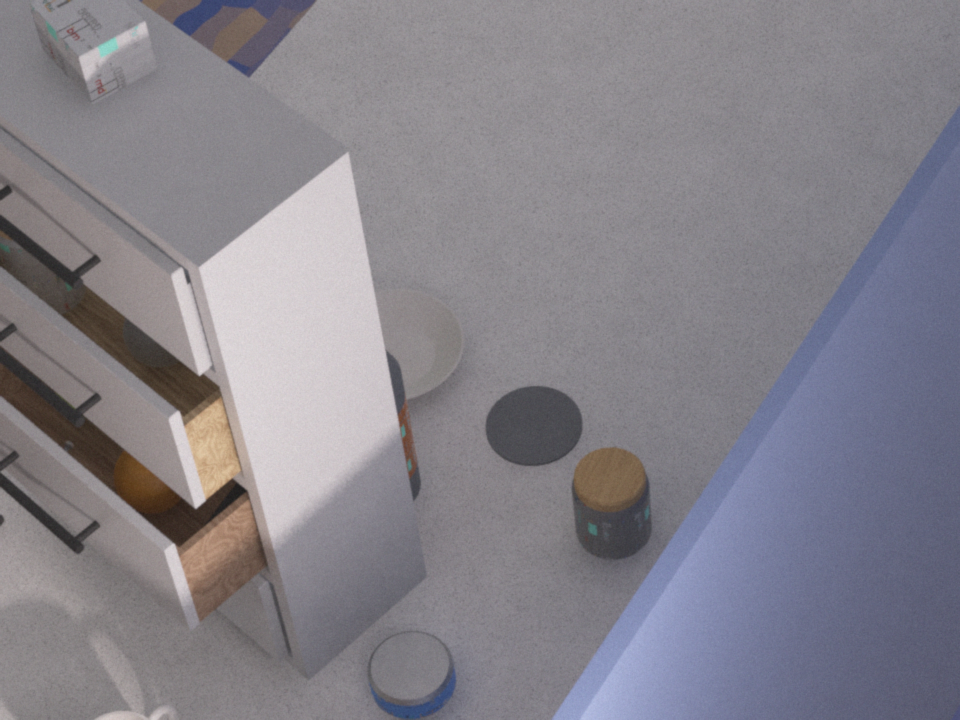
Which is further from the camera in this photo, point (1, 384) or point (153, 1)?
point (153, 1)

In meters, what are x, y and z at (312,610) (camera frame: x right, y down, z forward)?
(-0.162, 0.242, 2.504)

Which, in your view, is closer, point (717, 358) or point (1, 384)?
point (1, 384)

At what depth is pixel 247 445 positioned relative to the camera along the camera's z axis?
89.19 inches

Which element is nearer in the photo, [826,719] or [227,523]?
[227,523]

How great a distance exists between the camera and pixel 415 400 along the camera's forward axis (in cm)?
277.9

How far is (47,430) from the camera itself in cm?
257.4

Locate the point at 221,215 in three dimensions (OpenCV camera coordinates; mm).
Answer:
(-211, -118, 2109)

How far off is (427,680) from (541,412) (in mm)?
363

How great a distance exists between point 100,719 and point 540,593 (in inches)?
18.22

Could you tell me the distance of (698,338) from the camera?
2.798 meters

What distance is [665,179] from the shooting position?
294.4 centimetres

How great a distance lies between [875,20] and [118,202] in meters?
1.246

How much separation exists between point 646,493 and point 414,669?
0.290m

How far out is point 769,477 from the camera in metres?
2.325

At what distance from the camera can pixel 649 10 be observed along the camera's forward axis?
3.115 meters

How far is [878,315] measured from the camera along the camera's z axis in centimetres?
244.1
